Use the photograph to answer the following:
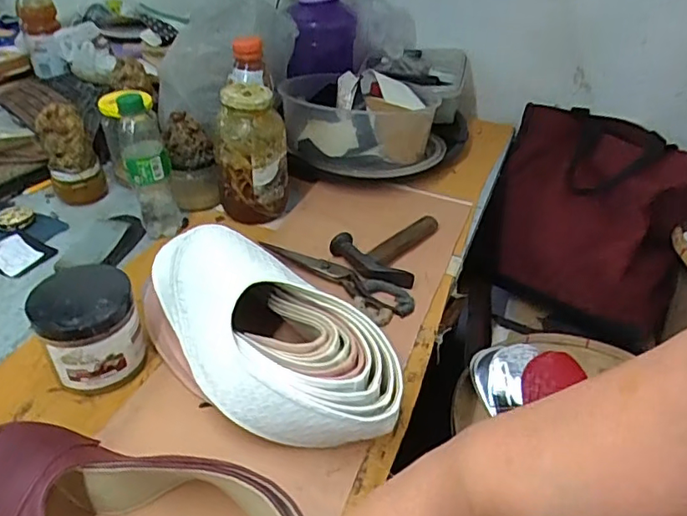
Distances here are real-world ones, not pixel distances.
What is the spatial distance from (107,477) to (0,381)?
20.7cm

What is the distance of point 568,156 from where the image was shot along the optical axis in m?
0.998

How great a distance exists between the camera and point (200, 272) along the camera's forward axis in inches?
21.37

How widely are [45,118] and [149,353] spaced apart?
351mm

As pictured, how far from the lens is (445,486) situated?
241 millimetres

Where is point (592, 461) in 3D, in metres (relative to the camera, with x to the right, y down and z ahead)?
(0.090, 0.074, 0.203)

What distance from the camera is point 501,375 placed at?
0.779 meters

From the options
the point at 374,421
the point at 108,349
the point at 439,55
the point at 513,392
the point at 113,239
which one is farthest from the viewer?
the point at 439,55

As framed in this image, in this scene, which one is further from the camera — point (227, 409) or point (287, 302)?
point (287, 302)

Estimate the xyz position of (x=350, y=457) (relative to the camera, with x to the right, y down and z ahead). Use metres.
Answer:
(0.006, 0.178, 0.499)

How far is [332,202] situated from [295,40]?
0.852 feet

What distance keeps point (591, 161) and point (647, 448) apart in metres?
0.871

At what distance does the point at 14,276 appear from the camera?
672 millimetres

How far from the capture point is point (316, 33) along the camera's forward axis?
0.837m

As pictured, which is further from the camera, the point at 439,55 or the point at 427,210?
the point at 439,55

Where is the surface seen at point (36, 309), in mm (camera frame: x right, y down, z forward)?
(-274, 46, 497)

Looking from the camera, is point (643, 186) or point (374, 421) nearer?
point (374, 421)

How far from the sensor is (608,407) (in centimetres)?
20.8

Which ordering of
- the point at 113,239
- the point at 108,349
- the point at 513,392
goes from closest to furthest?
the point at 108,349, the point at 113,239, the point at 513,392

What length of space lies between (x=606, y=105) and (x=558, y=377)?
60.6cm

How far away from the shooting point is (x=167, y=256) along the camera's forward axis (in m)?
0.560

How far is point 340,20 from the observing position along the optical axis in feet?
2.847

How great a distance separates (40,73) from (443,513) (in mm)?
1128
